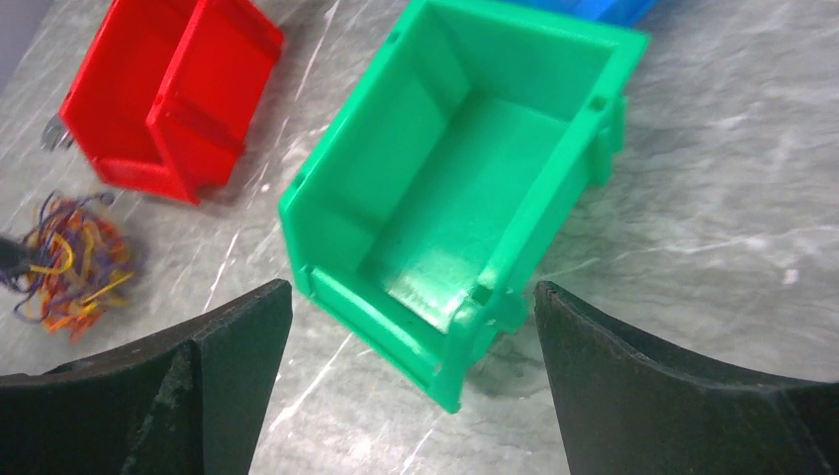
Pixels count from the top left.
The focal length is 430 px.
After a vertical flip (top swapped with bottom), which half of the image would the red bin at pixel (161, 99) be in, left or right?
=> left
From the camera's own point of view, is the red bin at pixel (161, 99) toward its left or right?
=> left
